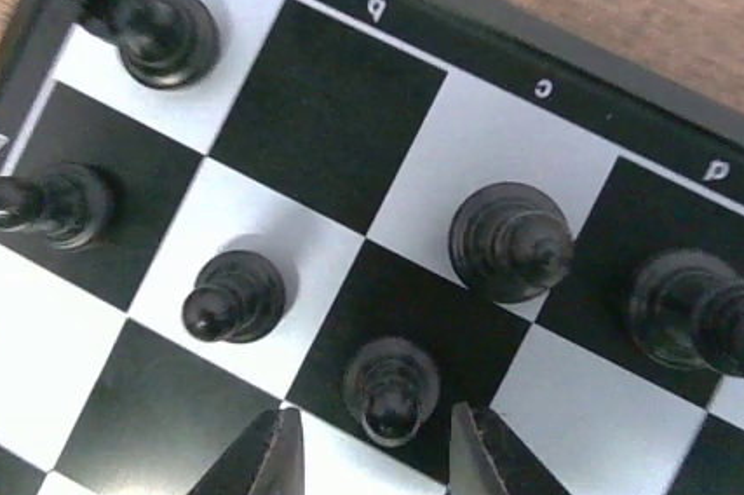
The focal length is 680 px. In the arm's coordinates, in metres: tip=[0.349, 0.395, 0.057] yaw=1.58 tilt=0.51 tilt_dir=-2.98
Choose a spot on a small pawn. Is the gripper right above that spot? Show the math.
Small pawn: at (389, 389)
Where the gripper would land: (375, 449)
Offset right in the picture: about 0.002 m
Offset up in the picture: about 0.008 m
Picture right, in the arm's axes = (cos(yaw), sin(yaw)) = (cos(1.58), sin(1.58)) = (-0.009, 1.000)
Picture up, in the arm's axes = (-sin(yaw), cos(yaw)) = (-1.000, -0.009)
Move = offset right * picture right + offset up * picture up = 0.002 * (-0.009, 1.000) + 0.008 * (-1.000, -0.009) = (-0.008, 0.002) m
New position = tip + move = (0.349, 0.395) + (-0.008, 0.002) = (0.341, 0.397) m
Distance to move = sqrt((-0.008)^2 + 0.002^2) = 0.008 m
Lined up (within 0.02 m)? 0.008 < 0.02, so yes
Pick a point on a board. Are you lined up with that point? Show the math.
Board: at (317, 107)
Where the gripper would land: (375, 449)
Offset right in the picture: about -0.012 m
Offset up in the picture: about 0.052 m
Picture right, in the arm's axes = (cos(yaw), sin(yaw)) = (cos(1.58), sin(1.58)) = (-0.009, 1.000)
Picture up, in the arm's axes = (-sin(yaw), cos(yaw)) = (-1.000, -0.009)
Move = offset right * picture right + offset up * picture up = -0.012 * (-0.009, 1.000) + 0.052 * (-1.000, -0.009) = (-0.052, -0.012) m
New position = tip + move = (0.349, 0.395) + (-0.052, -0.012) = (0.297, 0.383) m
Distance to move = sqrt((-0.052)^2 + (-0.012)^2) = 0.053 m
Lined up (within 0.02 m)? 0.053 >= 0.02, so no
